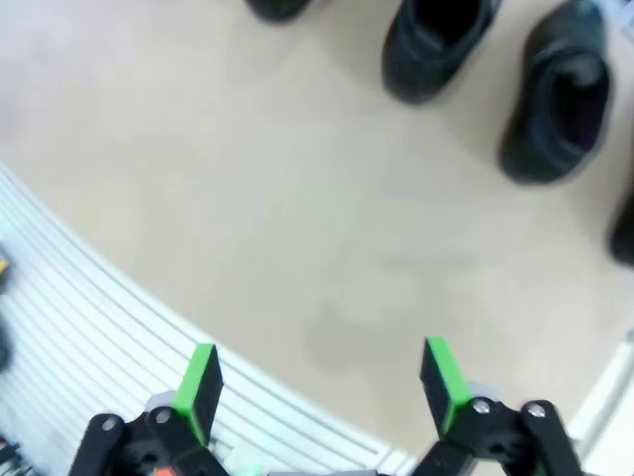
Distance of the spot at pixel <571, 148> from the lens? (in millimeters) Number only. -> 242
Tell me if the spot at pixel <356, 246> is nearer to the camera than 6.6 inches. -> No.
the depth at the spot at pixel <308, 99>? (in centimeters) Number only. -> 34.7
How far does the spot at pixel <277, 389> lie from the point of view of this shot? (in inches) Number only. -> 19.5
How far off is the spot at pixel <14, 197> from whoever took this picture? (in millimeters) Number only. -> 530
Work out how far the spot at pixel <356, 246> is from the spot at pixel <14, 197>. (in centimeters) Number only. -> 62.9
